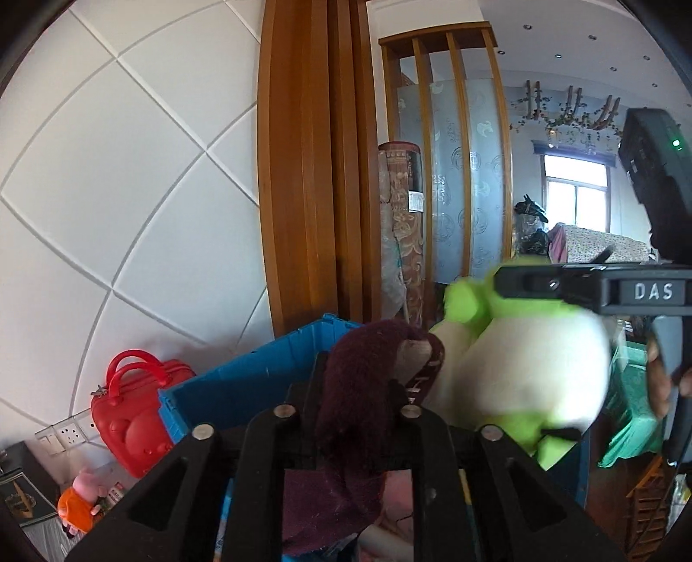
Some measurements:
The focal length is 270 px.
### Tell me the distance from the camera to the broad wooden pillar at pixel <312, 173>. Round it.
24 inches

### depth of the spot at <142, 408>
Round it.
15 inches

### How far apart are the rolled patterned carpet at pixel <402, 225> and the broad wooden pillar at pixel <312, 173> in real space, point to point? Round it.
23 inches

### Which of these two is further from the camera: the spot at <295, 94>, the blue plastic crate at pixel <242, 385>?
the spot at <295, 94>

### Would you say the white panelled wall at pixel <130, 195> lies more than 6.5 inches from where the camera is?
yep

